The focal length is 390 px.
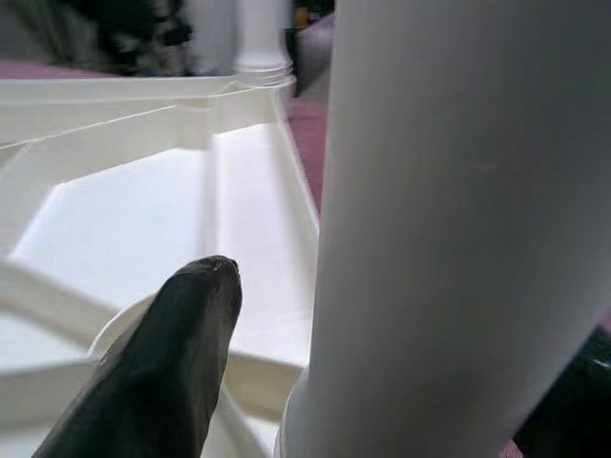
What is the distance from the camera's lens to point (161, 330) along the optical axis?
6.4 cm

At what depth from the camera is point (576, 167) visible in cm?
4.0

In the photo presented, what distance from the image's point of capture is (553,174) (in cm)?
4.1

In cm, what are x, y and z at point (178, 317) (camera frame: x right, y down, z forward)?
(-2.3, 1.6, 6.7)

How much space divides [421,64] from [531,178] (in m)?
0.017

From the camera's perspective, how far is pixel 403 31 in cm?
4.1

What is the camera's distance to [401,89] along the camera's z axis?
0.043 meters

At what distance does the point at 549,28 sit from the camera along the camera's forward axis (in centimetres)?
3.6

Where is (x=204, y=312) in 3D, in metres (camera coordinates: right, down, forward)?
(-0.019, 0.017, 0.072)

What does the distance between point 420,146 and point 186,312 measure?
49mm

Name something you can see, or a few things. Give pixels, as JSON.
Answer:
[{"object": "leg", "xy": [459, 210]}]

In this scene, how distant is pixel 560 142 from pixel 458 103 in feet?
0.036

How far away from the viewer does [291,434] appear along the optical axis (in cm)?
9.2

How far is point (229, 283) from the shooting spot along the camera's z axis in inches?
3.44
